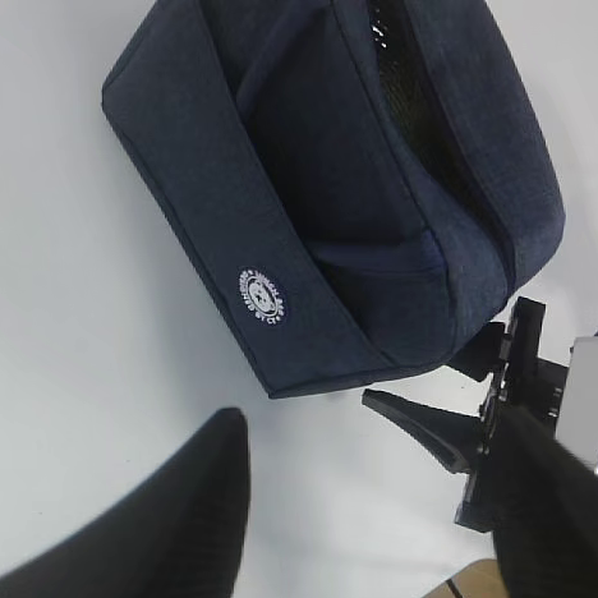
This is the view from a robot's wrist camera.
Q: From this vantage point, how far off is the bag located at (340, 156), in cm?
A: ~27.9 cm
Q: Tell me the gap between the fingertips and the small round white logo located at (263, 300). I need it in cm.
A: ~23.9 cm
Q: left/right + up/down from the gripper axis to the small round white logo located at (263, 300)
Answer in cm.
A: left 5.7 cm; down 6.2 cm
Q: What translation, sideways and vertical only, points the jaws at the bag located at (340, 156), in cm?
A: left 1.2 cm; up 2.6 cm
